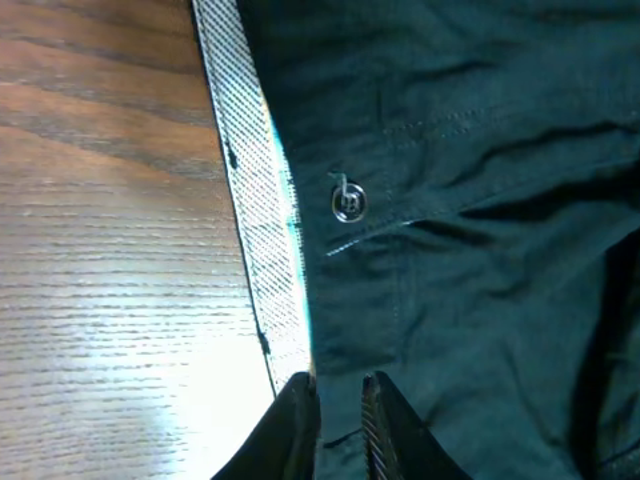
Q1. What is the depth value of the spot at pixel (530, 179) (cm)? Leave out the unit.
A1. 20.4

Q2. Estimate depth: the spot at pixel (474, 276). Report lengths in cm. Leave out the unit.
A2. 20.0

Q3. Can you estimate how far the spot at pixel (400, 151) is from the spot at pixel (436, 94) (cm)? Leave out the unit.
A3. 2.9

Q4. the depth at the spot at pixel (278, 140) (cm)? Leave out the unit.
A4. 16.8

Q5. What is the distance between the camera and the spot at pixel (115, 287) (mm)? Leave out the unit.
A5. 167

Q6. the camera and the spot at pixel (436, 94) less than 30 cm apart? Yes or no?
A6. Yes

